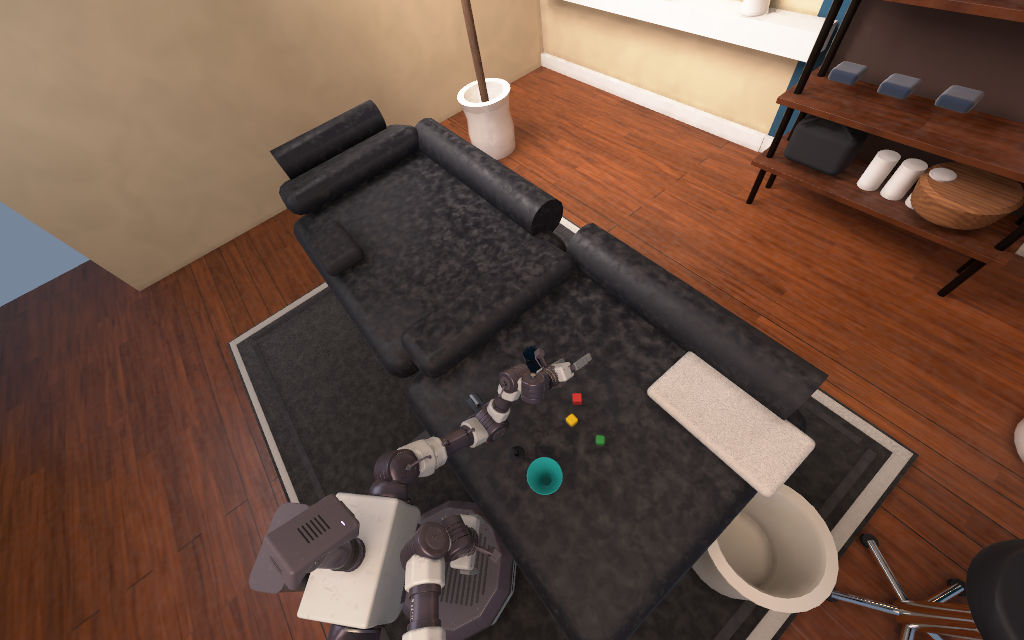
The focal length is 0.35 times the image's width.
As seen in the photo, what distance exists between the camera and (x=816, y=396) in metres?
2.085

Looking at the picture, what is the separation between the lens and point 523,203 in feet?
6.330

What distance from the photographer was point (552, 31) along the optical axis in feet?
14.054

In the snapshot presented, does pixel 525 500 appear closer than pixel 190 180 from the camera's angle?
Yes

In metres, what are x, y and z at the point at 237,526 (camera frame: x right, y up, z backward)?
(-1.560, -1.174, -2.200)

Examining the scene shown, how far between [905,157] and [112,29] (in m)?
5.016

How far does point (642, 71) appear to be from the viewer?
12.160 feet

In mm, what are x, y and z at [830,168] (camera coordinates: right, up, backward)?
(1958, 931, -2379)

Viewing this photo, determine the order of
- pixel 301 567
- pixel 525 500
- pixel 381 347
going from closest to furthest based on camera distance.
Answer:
pixel 301 567, pixel 525 500, pixel 381 347

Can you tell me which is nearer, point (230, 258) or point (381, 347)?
point (381, 347)

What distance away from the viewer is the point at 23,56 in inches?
92.77

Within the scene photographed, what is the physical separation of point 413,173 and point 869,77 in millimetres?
2724

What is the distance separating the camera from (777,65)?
2.818 m

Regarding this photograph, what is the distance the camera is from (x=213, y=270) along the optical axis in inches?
137.24

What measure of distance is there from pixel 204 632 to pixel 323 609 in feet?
5.978

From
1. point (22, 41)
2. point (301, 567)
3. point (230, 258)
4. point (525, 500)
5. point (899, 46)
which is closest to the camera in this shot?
point (301, 567)

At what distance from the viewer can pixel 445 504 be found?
1.898 meters

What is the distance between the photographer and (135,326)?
323.8 cm

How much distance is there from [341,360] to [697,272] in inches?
100.33

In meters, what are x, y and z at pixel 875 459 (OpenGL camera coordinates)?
(1.776, -0.682, -1.891)

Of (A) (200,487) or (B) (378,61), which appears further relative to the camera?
(B) (378,61)

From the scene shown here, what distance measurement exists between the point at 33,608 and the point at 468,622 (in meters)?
2.526

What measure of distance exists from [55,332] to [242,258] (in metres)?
1.652
